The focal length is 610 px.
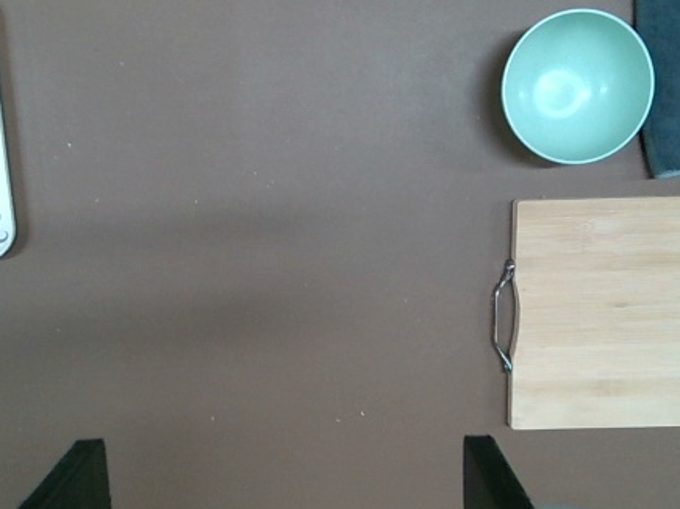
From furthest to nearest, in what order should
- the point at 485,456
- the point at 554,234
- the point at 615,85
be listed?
the point at 554,234 > the point at 615,85 > the point at 485,456

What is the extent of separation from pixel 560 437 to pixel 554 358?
0.301 ft

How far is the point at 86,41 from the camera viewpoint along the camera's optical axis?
0.563 meters

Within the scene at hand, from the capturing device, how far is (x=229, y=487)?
2.144 ft

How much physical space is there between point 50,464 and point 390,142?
493 millimetres

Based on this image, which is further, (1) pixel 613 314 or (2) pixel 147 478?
(2) pixel 147 478

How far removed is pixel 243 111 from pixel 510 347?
0.355 m

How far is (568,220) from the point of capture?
1.937 ft

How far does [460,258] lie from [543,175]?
0.114 m

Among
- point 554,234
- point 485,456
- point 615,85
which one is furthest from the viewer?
point 554,234

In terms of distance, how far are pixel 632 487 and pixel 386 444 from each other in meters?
0.265

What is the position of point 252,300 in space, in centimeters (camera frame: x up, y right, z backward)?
(-4.6, -8.9, -61.3)

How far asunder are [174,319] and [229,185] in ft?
0.490

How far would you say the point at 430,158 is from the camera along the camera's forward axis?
58.7 cm

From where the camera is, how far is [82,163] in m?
0.585

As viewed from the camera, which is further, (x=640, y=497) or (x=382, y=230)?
(x=640, y=497)

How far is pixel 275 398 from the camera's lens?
24.95 inches

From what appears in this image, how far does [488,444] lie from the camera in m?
0.144

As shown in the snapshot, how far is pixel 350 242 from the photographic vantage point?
0.602m

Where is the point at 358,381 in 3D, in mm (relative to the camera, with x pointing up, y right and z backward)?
(-131, 19, -631)

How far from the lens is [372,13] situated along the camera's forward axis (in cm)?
56.0

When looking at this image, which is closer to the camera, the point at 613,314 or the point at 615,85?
the point at 615,85

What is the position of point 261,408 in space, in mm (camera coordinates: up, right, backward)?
(-160, -82, -636)
